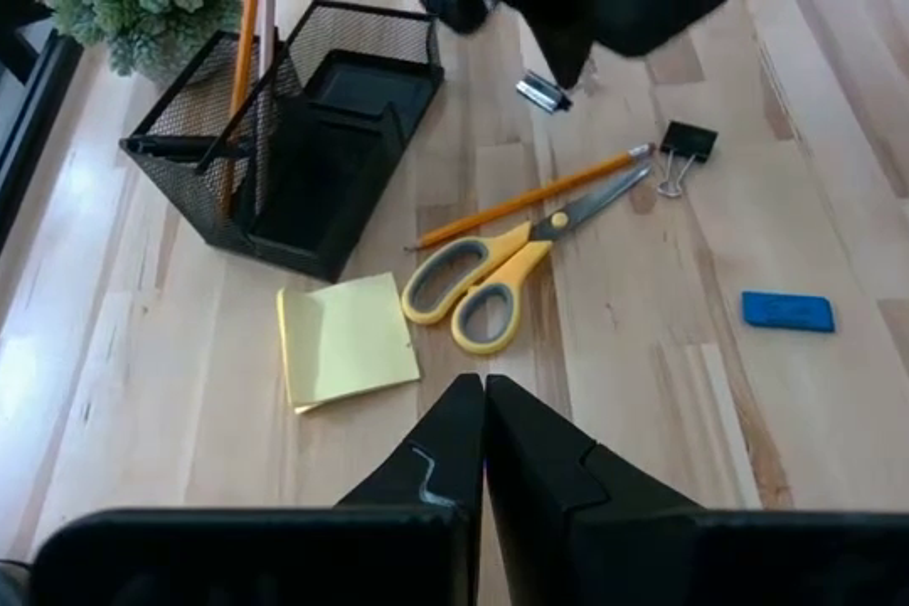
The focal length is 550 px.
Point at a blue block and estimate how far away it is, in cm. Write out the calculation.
Position in the image: (800, 312)
Edges: (743, 307), (832, 315)
Span in pixels = √((832 − 743)² + (315 − 307)²) = 89 px
Real span ≈ 4.8 cm
Distance from the camera = focal length × real span ÷ span in pixels = 550 × 4.8 ÷ 89 = 29.7 cm
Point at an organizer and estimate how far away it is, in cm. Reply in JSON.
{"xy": [273, 175], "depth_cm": 35.1}
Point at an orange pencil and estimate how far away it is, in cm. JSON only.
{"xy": [561, 186], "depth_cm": 37.2}
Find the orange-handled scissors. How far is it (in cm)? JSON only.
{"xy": [512, 251], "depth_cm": 35.1}
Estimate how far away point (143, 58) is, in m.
0.403
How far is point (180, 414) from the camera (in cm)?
33.3
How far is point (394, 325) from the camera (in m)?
0.339
